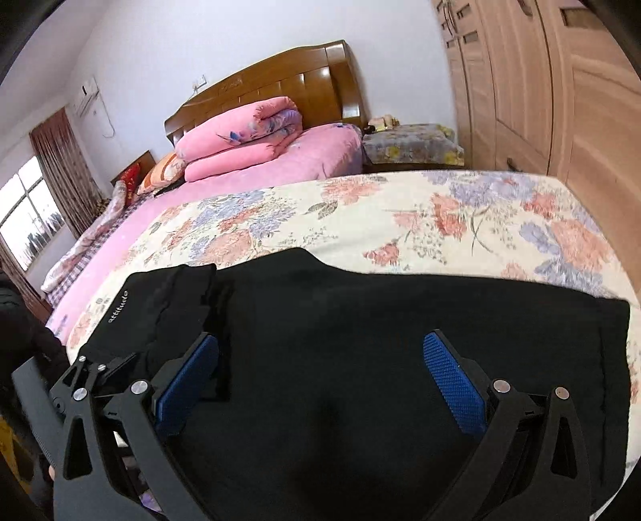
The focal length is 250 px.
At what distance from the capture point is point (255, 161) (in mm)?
1094

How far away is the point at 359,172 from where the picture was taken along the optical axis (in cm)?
118.5

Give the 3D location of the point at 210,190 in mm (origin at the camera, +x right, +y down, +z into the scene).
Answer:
(-525, -356, 1043)

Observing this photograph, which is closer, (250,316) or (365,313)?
(365,313)

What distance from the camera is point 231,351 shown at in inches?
8.49

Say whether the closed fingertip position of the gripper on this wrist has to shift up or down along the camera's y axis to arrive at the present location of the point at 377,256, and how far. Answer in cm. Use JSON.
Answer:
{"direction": "up", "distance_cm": 4.7}

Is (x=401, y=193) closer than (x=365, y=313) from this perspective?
No

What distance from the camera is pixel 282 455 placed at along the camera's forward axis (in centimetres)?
14.1

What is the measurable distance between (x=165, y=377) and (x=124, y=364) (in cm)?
17.5

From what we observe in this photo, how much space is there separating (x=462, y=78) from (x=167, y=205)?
1711 mm

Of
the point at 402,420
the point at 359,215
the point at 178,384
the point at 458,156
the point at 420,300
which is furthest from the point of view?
the point at 458,156

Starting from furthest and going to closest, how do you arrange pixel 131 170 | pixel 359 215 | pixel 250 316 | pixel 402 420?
pixel 131 170
pixel 359 215
pixel 250 316
pixel 402 420

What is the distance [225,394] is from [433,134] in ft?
4.800

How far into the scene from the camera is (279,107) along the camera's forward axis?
3.674 feet

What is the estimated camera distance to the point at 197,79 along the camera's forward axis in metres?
1.423

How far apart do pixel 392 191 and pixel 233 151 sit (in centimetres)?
102.1

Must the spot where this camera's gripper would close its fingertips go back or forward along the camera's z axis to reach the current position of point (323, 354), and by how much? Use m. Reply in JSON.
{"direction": "forward", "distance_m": 0.065}

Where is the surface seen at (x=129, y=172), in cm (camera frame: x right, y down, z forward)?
(-241.7, -117.9, 222.7)

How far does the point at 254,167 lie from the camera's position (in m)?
1.086

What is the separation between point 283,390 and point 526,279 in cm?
26.2

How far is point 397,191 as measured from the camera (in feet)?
1.241

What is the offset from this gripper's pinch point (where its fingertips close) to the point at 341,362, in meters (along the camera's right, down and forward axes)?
(0.014, 0.040, 0.057)

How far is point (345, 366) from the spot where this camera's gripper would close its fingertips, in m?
0.071

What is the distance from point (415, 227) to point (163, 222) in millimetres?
680

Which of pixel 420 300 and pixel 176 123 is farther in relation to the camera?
pixel 176 123

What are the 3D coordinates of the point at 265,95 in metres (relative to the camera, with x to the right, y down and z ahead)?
(-0.387, -1.154, 1.346)

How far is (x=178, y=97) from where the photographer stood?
1.569 metres
